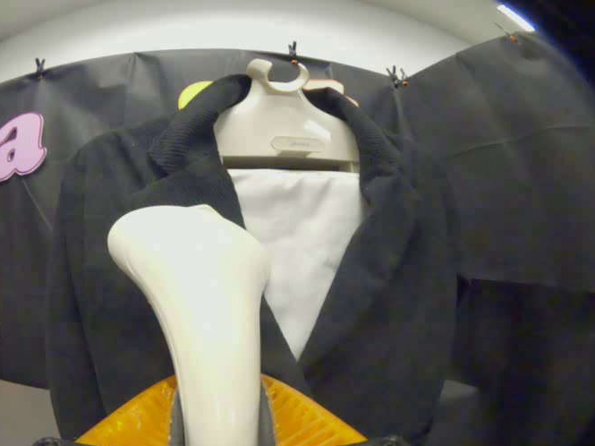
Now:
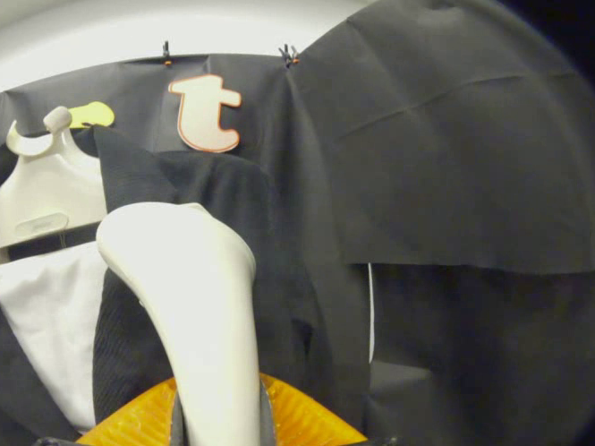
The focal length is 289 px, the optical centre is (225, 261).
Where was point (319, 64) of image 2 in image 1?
[428, 89]
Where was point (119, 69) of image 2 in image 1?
[253, 58]
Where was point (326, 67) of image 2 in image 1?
[434, 94]
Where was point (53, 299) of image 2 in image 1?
[301, 209]
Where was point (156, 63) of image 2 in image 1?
[282, 59]
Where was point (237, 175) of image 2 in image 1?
[427, 158]
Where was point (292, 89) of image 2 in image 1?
[398, 108]
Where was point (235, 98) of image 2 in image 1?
hidden
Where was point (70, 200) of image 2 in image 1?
[317, 136]
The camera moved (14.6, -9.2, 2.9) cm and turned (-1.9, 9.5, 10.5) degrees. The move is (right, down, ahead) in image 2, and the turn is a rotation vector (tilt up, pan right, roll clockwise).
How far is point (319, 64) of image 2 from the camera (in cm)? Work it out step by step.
Match in image 1: (428, 89)
Lens distortion: too large to triangulate
Depth ~ 56.0 cm
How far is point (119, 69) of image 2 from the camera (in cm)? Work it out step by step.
Match in image 1: (253, 58)
Lens distortion: too large to triangulate
Depth ~ 58.7 cm
